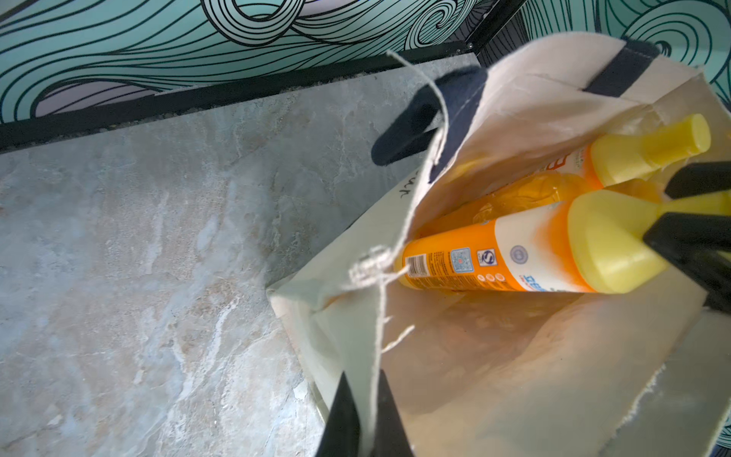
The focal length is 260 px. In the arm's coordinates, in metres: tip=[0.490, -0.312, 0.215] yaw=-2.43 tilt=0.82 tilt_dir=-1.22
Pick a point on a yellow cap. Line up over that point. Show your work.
Yellow cap: pixel (663, 141)
Spot straight below the gripper: (293, 336)
Error right in the picture ≈ 0.235 m
Error up in the picture ≈ 0.138 m
Picture right, in the arm's axes = (cos(yaw), sin(yaw)) = (cos(-2.43), sin(-2.43)) = (-0.757, -0.653)
Picture up, in the arm's axes = (-sin(yaw), cos(yaw)) = (0.653, -0.757)
Move = error right × picture right + error up × picture up = 0.235 × (-0.757, -0.653) + 0.138 × (0.653, -0.757) = (-0.088, -0.258) m
Target = tip + move = (0.490, -0.312) + (-0.088, -0.258) = (0.402, -0.570) m
Length of the move = √((-0.088)² + (-0.258)²) = 0.273 m
Already lined up (within 0.02 m)? 0.273 ≥ 0.02, so no
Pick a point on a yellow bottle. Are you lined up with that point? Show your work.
Yellow bottle: pixel (564, 246)
Spot straight below the gripper: (293, 336)
Error right in the picture ≈ 0.129 m
Error up in the picture ≈ 0.058 m
Picture right, in the arm's axes = (cos(yaw), sin(yaw)) = (cos(-2.43), sin(-2.43)) = (-0.757, -0.653)
Picture up, in the arm's axes = (-sin(yaw), cos(yaw)) = (0.653, -0.757)
Move = error right × picture right + error up × picture up = 0.129 × (-0.757, -0.653) + 0.058 × (0.653, -0.757) = (-0.060, -0.128) m
Target = tip + move = (0.490, -0.312) + (-0.060, -0.128) = (0.430, -0.440) m
Length of the move = √((-0.060)² + (-0.128)²) = 0.141 m
Lined up (within 0.02 m)? 0.141 ≥ 0.02, so no
